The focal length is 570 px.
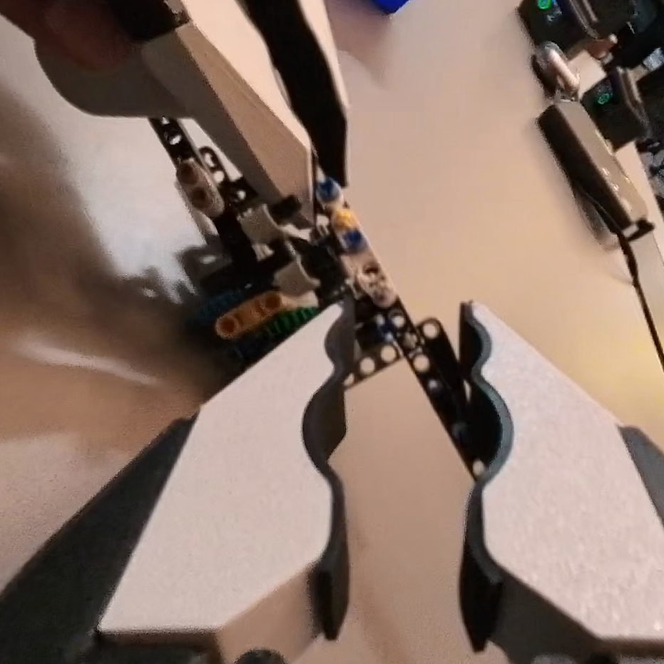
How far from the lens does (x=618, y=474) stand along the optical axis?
0.255ft

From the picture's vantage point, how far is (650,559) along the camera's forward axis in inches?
2.56

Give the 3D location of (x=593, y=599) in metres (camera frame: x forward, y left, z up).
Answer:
(0.062, -0.031, -0.031)

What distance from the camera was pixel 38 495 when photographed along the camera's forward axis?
156 millimetres

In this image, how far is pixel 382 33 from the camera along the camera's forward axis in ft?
1.263

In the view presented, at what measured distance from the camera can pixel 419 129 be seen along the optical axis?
36.4cm

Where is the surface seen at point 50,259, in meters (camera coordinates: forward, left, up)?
(0.185, 0.081, 0.021)

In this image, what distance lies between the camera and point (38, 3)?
5.35 inches

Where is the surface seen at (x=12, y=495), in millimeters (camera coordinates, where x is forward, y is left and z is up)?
(153, 77, -41)

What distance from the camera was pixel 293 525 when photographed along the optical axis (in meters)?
0.076

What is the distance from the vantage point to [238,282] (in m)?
0.184

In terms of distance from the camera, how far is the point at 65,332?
179 millimetres
